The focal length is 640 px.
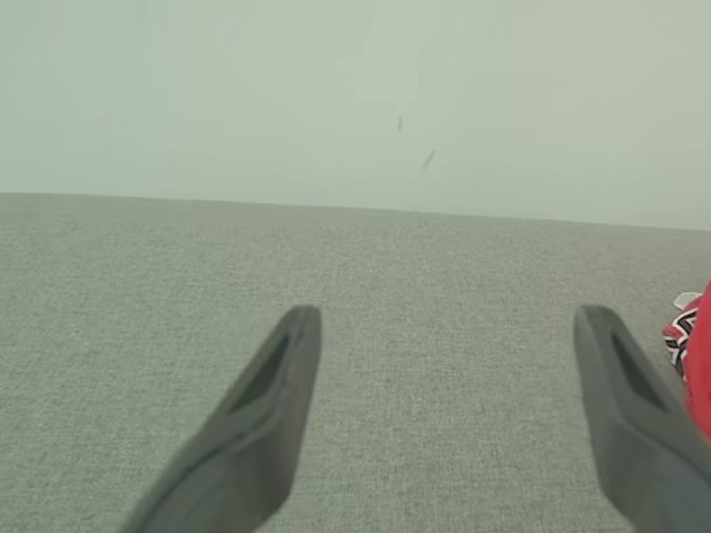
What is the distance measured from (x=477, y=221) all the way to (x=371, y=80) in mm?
206

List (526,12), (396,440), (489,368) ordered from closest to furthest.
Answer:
(396,440)
(489,368)
(526,12)

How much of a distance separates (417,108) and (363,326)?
1.138 ft

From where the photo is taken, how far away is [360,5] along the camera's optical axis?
59.4 cm

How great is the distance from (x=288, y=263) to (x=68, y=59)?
349mm

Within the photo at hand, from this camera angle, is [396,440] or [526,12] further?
[526,12]

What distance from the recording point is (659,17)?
59.5 centimetres

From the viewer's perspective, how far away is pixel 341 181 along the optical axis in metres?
0.665

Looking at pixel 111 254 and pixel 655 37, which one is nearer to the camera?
pixel 111 254

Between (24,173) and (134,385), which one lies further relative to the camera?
(24,173)

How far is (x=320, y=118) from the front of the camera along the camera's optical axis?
639mm

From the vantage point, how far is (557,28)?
60.1cm

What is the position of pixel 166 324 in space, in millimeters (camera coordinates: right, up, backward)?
(-97, -31, -346)

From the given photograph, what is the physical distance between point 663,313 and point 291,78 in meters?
0.409

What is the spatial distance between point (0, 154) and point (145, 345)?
1.389 ft

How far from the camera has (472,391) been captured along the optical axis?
0.997 feet

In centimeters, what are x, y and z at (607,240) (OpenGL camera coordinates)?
(19.8, 2.1, -47.6)

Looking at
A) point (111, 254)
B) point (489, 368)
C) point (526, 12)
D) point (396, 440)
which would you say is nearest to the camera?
point (396, 440)

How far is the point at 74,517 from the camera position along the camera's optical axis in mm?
242

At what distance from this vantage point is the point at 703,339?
0.284 m

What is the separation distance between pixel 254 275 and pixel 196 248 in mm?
53

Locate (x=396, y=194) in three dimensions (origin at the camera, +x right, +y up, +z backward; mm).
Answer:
(45, 75, -671)

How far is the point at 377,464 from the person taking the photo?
26.4 cm
